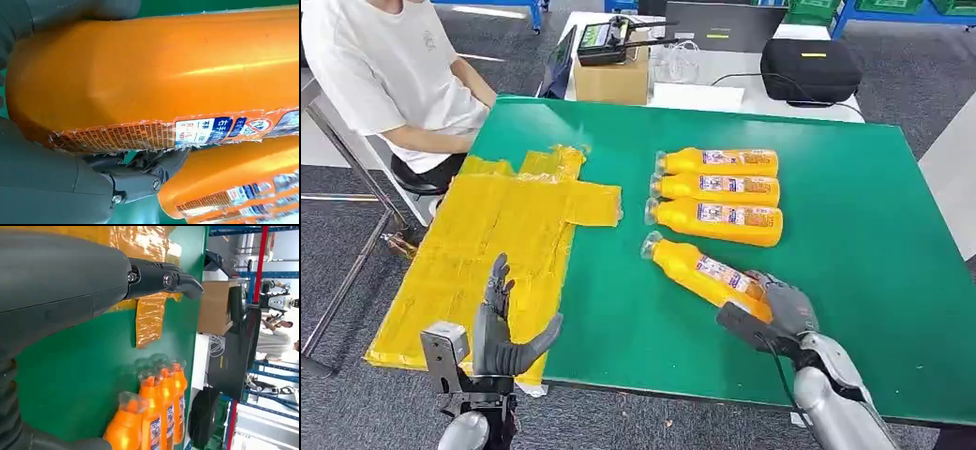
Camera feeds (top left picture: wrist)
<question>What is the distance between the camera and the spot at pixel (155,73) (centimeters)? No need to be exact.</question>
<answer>approx. 9 cm</answer>
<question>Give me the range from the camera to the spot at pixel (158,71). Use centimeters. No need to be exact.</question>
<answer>approx. 9 cm</answer>
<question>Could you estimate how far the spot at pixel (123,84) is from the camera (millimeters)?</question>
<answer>approx. 91 mm</answer>
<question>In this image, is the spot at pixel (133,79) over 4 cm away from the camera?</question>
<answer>yes</answer>
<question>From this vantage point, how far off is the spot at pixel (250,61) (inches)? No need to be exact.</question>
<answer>approx. 4 in</answer>
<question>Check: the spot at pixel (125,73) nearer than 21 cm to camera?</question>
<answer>yes</answer>
